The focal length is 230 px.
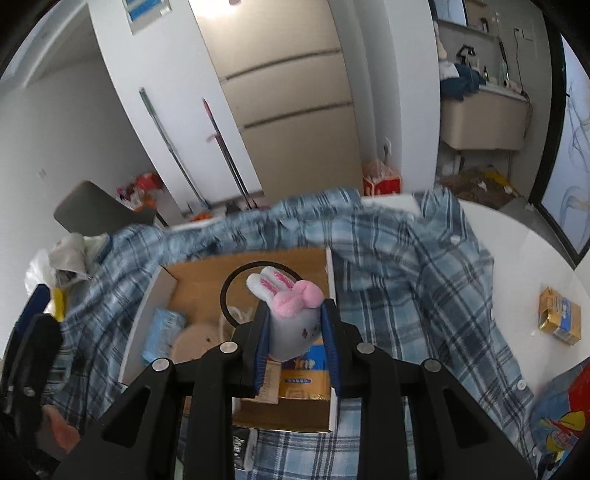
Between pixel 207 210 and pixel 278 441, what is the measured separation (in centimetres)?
187.8

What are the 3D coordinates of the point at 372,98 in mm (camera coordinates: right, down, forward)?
(506, -964, 1180)

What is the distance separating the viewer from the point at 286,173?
3.516ft

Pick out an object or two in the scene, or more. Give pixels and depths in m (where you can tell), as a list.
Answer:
- grey plush bunny (291, 328): 0.102 m
- yellow pack (305, 380): 0.172 m
- white table (545, 251)
- box (192, 273): 0.292 m
- gold carton (560, 316)
- tissue pack (162, 332): 0.228 m

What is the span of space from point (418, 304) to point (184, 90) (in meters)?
1.63

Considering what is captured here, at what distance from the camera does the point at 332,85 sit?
0.75 m

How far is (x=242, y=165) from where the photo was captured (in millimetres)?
1550

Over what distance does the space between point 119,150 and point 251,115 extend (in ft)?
8.60

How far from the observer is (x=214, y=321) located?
10.00 inches

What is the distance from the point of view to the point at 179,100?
1.14 meters

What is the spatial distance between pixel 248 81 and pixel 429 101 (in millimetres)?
861

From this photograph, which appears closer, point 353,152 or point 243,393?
point 243,393

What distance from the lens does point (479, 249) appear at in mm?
192

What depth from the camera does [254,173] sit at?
1.60 metres

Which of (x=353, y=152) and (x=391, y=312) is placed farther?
(x=353, y=152)

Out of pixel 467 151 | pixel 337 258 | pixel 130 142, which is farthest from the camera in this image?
pixel 130 142

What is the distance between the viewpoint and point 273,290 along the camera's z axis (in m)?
0.11

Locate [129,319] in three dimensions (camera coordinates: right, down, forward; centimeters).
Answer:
(-26.6, 11.8, 28.1)
